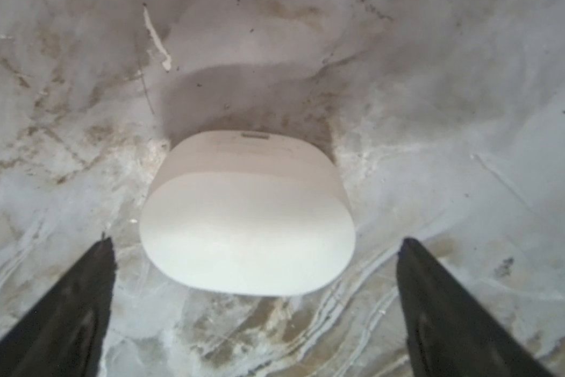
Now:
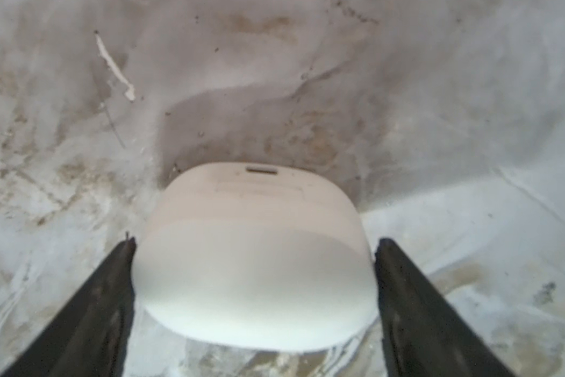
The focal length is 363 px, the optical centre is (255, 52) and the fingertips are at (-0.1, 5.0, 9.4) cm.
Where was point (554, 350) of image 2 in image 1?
[507, 319]
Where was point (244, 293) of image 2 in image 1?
[240, 241]
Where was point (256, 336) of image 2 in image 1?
[249, 282]
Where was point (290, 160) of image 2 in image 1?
[303, 135]
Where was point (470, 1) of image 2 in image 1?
[469, 9]
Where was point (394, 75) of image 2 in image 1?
[401, 66]
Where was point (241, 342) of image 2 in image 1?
[235, 289]
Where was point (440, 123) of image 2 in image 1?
[434, 111]
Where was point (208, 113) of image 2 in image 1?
[236, 87]
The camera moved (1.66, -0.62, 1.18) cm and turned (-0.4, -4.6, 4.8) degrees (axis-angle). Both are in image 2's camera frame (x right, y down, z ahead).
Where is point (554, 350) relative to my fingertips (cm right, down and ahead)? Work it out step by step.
In image 1: (507, 319)
Lens distortion: small
Without the rotation = (507, 319) rotated by (0.4, 4.6, -4.8) degrees = (575, 308)
Disparity in y = 308 - 350 = -42 px
Pixels from centre = 308 - 52 = 256 px
Depth = (focal length * move down - pixels from centre * move ahead) / disparity = (363 * (-0.62) - 256 * 1.18) / (-42) = (-225.06 - 302.08) / (-42) = -527.14 / (-42) = 12.6 cm
Right of the camera: about 10.5 cm
Down from the camera: about 9.8 cm
Offset = (right, down, depth) - fingertips = (10.5, 9.8, 12.6) - (-0.1, 5.0, 9.4) = (10.6, 4.8, 3.2) cm
Is that point where the fingertips would close? no
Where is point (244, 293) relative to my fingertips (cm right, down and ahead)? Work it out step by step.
In image 1: (240, 241)
Lens distortion: small
Without the rotation = (240, 241) rotated by (0.4, 4.6, -4.8) degrees = (285, 237)
Disparity in y = 237 - 293 = -56 px
Pixels from centre = 237 - 52 = 185 px
Depth = (focal length * move down - pixels from centre * move ahead) / disparity = (363 * (-0.62) - 185 * 1.18) / (-56) = (-225.06 - 218.3) / (-56) = -443.36 / (-56) = 7.9 cm
Right of the camera: about -0.2 cm
Down from the camera: about 4.9 cm
Offset = (right, down, depth) - fingertips = (-0.2, 4.9, 7.9) - (-0.1, 5.0, 9.4) = (-0.1, -0.1, -1.5) cm
Is that point where the fingertips would close? yes
